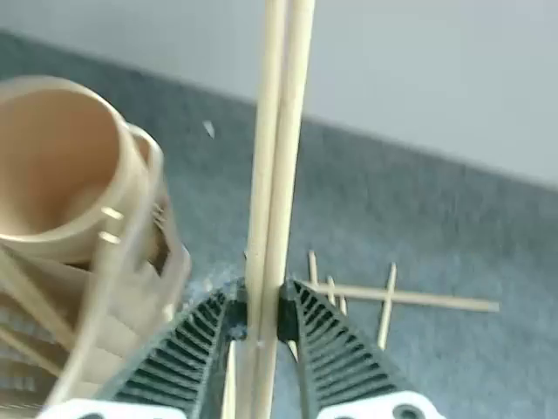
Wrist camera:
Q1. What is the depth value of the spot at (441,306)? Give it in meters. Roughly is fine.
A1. I'd say 0.34 m.

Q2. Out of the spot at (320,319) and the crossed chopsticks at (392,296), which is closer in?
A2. The spot at (320,319).

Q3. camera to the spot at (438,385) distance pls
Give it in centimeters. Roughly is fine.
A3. 32 cm.

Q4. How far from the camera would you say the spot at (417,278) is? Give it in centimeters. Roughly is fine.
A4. Around 35 cm.

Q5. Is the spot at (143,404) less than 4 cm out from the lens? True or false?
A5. False

